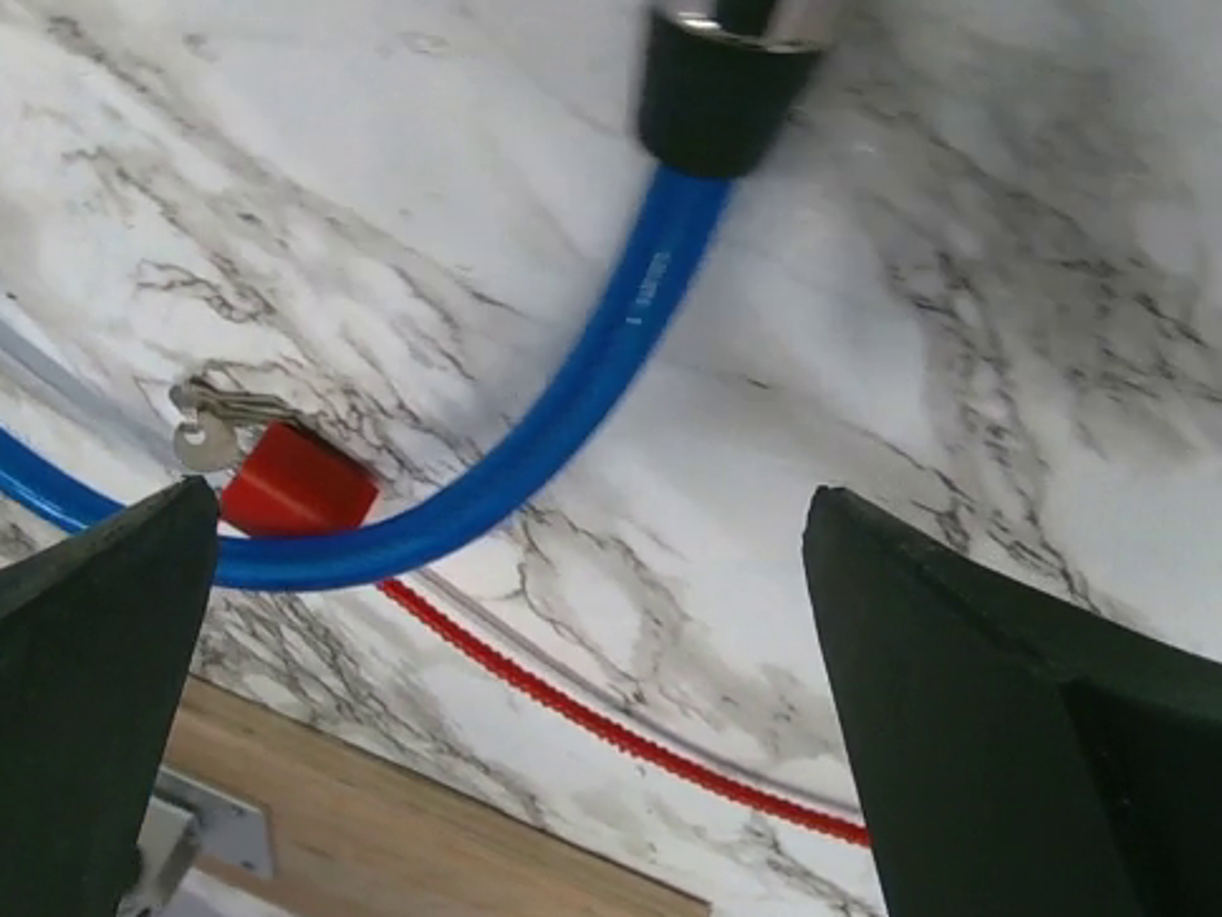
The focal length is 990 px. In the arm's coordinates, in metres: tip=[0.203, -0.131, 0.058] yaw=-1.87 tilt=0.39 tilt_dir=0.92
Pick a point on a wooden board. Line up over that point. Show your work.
Wooden board: at (402, 865)
Spot straight below the gripper: (577, 391)
Offset right in the picture ≈ -0.075 m
Offset up in the picture ≈ -0.296 m
Picture right, in the arm's axes = (cos(yaw), sin(yaw)) = (cos(-1.87), sin(-1.87)) = (-0.295, -0.956)
Picture up, in the arm's axes = (-sin(yaw), cos(yaw)) = (0.956, -0.295)
Move = offset right × picture right + offset up × picture up = -0.075 × (-0.295, -0.956) + (-0.296) × (0.956, -0.295) = (-0.261, 0.159) m
New position = tip + move = (0.203, -0.131) + (-0.261, 0.159) = (-0.058, 0.028) m
Distance to move = √((-0.261)² + 0.159²) = 0.306 m
Already lined up (within 0.02 m)? 0.306 ≥ 0.02, so no
